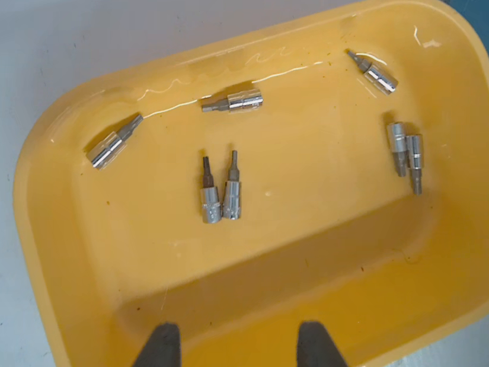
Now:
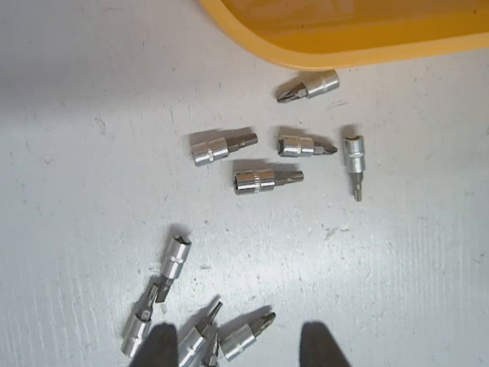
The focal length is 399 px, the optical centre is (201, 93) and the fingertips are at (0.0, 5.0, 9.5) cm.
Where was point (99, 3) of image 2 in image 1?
[37, 351]
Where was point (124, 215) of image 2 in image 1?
out of view
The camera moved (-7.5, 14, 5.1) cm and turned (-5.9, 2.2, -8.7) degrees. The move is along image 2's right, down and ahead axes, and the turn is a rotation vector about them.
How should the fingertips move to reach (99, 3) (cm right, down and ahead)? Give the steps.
Same point in image 1: (37, 351)
Lens distortion: small, but non-square pixels can throw off triangulation
Depth by eye ≈ 18.8 cm
Right of the camera ≈ -4.8 cm
Down from the camera ≈ -4.0 cm
From the fingertips = (right, down, depth) - fingertips = (-4.8, -4.0, 18.8) - (0.0, 5.0, 9.5) = (-4.8, -9.0, 9.3) cm
Would the fingertips close on that exact spot? no
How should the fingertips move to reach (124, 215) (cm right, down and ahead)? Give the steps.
Same point in image 1: out of view, so can't triangulate
Depth by eye ≈ 20.0 cm
Right of the camera ≈ -3.9 cm
Down from the camera ≈ 5.7 cm
From the fingertips = (right, down, depth) - fingertips = (-3.9, 5.7, 20.0) - (0.0, 5.0, 9.5) = (-3.9, 0.7, 10.5) cm
Would the fingertips close on that exact spot? no
